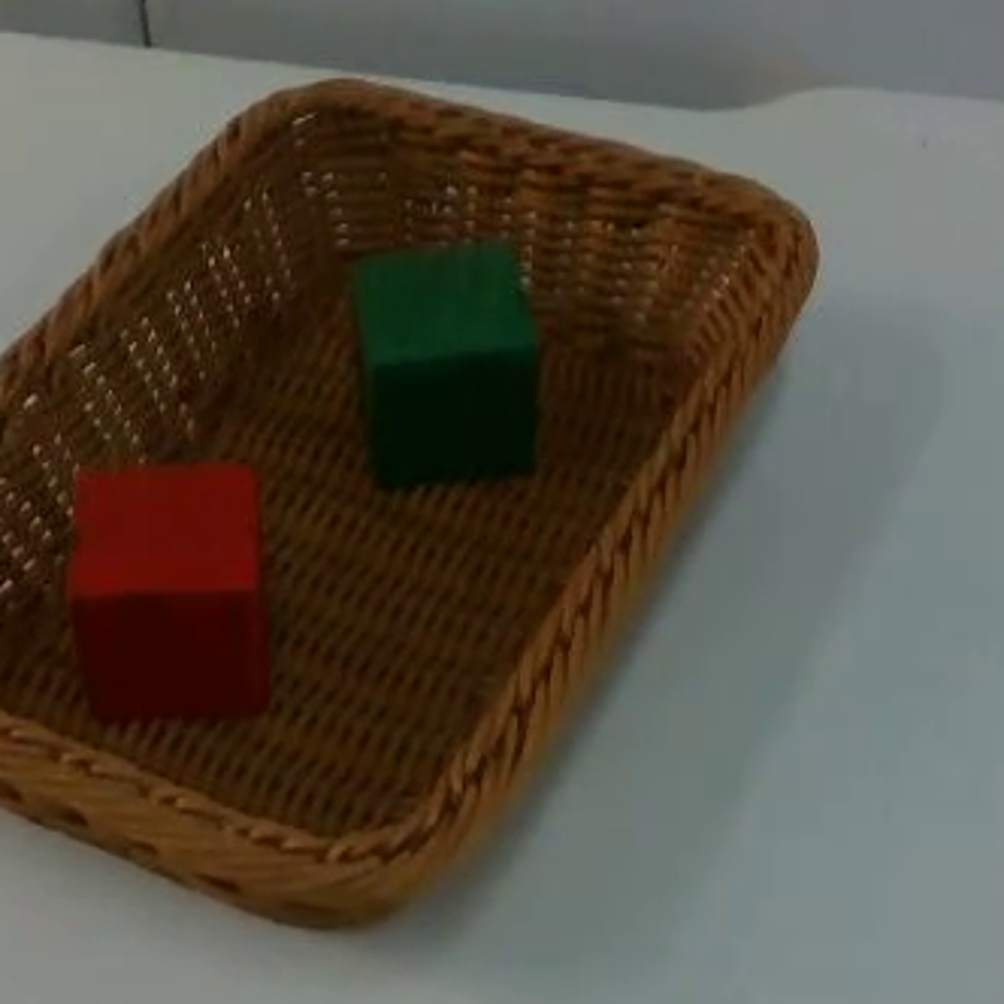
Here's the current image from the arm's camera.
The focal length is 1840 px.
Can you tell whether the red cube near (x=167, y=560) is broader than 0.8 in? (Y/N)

Y

